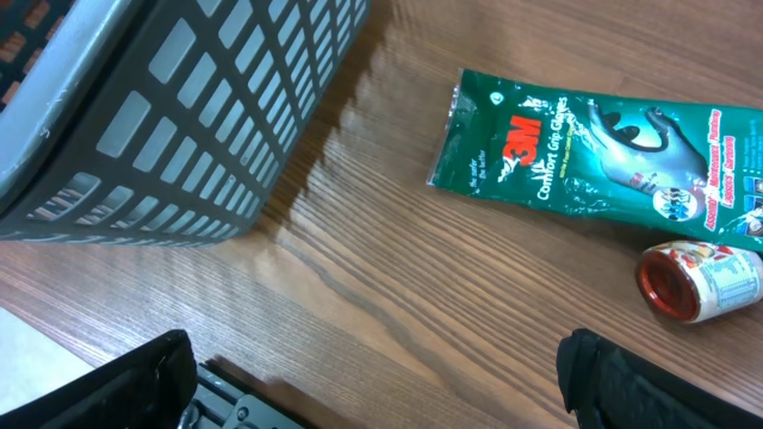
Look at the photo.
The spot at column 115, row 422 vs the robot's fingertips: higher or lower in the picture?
Lower.
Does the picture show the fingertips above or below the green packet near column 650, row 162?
Below.
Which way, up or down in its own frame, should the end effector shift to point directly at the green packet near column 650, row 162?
Down.
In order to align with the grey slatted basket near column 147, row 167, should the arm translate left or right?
Left.
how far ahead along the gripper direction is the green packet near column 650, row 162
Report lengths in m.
0.257 m.
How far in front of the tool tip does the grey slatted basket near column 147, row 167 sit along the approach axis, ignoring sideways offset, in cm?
10.0 cm.
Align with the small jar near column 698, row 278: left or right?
Right.
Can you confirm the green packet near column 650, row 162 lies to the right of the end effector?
Yep.
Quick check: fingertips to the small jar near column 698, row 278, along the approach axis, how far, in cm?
17.5 cm.
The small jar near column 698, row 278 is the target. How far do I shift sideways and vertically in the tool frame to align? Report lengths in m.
Right by 0.245 m and down by 0.102 m.
